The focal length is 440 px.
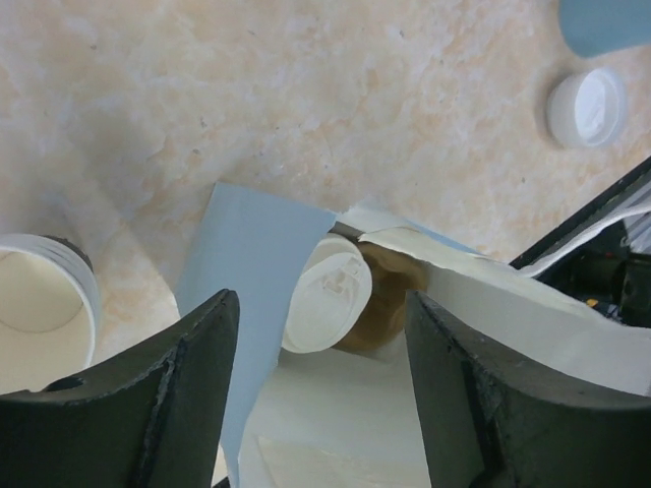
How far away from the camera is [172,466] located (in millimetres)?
82

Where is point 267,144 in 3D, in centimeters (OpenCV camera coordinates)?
(-5.5, -9.2, 40.9)

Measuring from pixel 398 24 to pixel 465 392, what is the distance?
0.440 m

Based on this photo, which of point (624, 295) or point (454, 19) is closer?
point (454, 19)

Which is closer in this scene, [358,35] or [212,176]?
[212,176]

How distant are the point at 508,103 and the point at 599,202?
0.220 metres

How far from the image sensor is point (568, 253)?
1.937ft

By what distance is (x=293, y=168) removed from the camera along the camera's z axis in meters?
0.422

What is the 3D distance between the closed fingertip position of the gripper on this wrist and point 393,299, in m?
0.253

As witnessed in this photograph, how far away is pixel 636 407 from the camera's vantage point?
0.043 metres

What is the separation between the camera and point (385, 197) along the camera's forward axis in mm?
468

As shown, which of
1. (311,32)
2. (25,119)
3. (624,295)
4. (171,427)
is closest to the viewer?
(171,427)

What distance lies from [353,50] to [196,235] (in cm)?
23.4

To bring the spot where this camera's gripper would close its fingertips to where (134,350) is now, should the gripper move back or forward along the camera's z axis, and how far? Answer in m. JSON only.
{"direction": "back", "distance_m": 0.056}

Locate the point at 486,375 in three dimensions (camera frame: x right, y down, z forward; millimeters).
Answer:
(29, 23, 78)

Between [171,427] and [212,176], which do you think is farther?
[212,176]

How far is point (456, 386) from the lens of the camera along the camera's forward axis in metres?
0.091

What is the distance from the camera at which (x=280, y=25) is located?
397 millimetres

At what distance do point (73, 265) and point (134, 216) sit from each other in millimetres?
134

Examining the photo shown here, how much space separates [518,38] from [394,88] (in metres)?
0.181

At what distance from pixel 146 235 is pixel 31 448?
1.160 feet

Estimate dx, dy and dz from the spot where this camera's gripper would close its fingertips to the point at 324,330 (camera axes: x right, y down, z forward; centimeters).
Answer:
(0.1, 4.5, 17.6)

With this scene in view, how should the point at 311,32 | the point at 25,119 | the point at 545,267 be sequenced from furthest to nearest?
the point at 545,267 > the point at 311,32 > the point at 25,119

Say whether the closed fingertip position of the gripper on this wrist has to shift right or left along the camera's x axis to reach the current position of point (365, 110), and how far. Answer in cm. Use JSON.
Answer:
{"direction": "right", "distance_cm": 4.2}

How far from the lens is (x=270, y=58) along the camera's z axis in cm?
39.7

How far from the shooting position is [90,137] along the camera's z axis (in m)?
0.349

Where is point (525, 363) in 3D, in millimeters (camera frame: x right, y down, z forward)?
(40, 24, 87)
